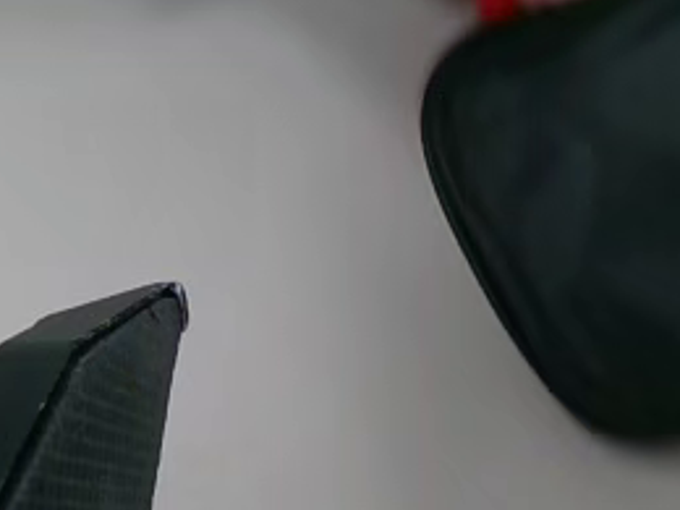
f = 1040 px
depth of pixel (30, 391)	8 cm.
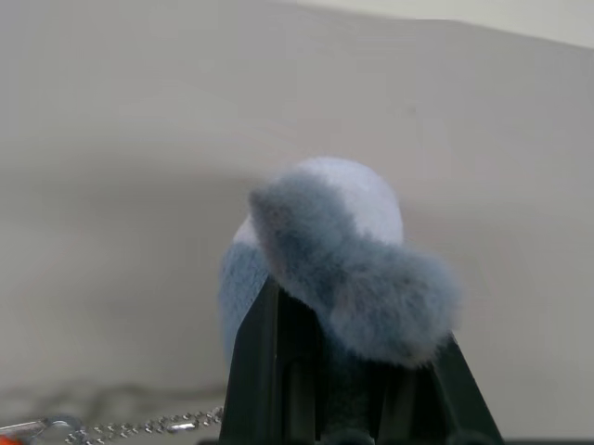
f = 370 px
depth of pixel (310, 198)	7 cm.
